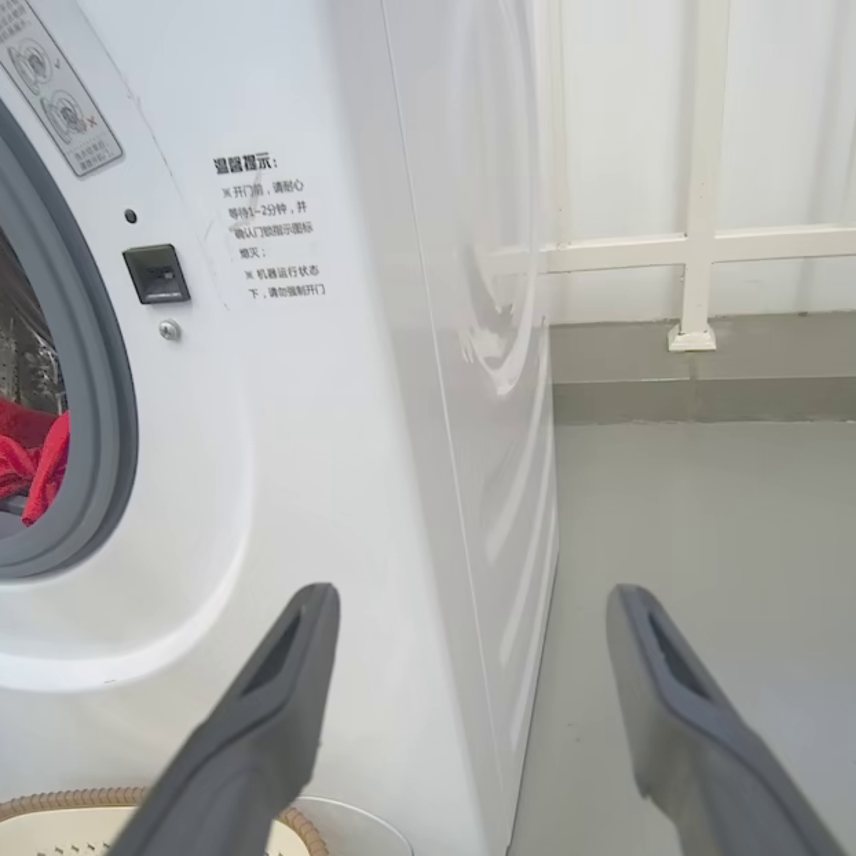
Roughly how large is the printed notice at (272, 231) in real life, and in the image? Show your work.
Physical size ≈ 4.4 cm
Edges: (256, 153), (288, 301)
Size in pixels = √((288 − 256)² + (301 − 153)²) = 151 px
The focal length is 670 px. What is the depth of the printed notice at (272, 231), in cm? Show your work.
Distance = focal length × physical size / size in pixels = 670 × 4.4 / 151 = 19.5 cm
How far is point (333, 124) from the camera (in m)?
0.189
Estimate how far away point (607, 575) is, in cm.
67.7
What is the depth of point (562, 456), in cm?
85.1
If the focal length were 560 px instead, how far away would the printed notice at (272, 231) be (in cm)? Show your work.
Distance = focal length × physical size / size in pixels = 560 × 4.4 / 151 = 16.3 cm
